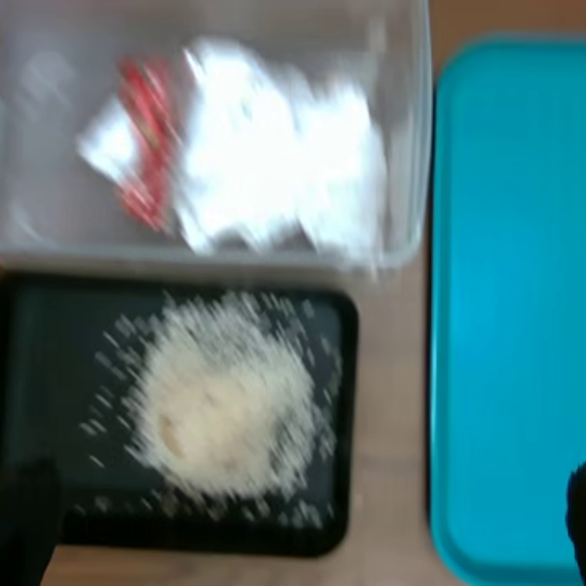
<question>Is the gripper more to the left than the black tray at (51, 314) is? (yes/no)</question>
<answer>No.</answer>
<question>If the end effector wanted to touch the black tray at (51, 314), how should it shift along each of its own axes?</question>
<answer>0.206 m to the left, 0.120 m down, 0.286 m forward.</answer>
